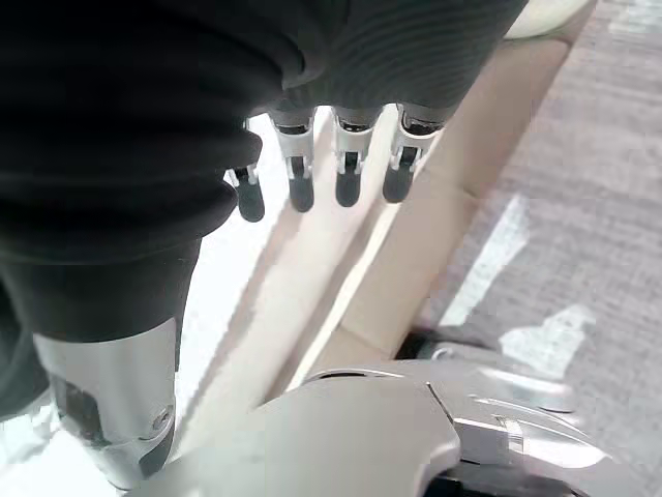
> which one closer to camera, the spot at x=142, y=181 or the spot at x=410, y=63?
spot at x=142, y=181
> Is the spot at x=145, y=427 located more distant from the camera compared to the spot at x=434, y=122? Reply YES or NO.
NO
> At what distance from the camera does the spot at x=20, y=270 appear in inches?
2.0
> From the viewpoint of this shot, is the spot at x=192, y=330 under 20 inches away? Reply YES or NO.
YES
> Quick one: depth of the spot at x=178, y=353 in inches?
3.2
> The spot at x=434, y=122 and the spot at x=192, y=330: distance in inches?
10.3
